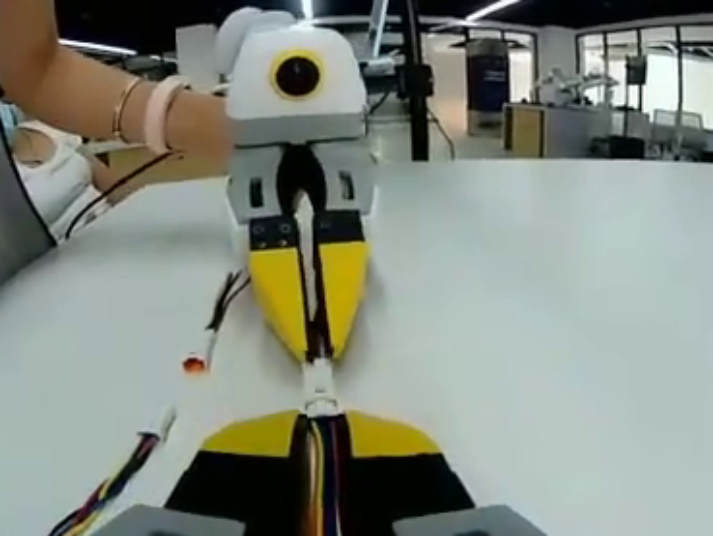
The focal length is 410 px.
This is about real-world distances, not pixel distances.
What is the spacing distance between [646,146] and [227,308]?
542.1cm

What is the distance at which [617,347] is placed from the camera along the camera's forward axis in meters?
0.157

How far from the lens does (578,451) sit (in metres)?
0.109

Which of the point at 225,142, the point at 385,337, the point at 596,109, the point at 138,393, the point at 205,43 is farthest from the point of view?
the point at 205,43

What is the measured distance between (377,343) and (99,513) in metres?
0.129

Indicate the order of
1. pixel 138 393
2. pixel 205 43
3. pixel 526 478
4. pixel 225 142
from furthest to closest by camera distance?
pixel 205 43
pixel 225 142
pixel 138 393
pixel 526 478

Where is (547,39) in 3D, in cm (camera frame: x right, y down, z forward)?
(293.4, -325.8, 485.3)

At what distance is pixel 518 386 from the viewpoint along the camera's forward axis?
0.471 feet

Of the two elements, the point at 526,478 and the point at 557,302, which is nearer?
the point at 526,478

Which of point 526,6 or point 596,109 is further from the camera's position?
point 526,6

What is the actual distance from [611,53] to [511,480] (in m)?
6.610

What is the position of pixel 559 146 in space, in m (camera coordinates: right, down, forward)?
(2.481, -1.401, 4.325)

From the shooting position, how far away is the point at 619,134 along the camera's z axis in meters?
4.179

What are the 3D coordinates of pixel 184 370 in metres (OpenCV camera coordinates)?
(-0.071, 0.044, 0.157)

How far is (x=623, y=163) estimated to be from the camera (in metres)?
0.600

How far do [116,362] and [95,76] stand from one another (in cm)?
24.3

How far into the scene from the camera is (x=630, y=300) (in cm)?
19.2

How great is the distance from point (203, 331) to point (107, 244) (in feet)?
0.631

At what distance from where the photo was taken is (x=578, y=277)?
223 millimetres

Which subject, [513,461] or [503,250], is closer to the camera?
[513,461]

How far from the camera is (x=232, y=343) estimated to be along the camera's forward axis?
17.6 cm

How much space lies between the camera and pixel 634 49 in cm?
423.8

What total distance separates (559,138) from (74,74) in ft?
16.536
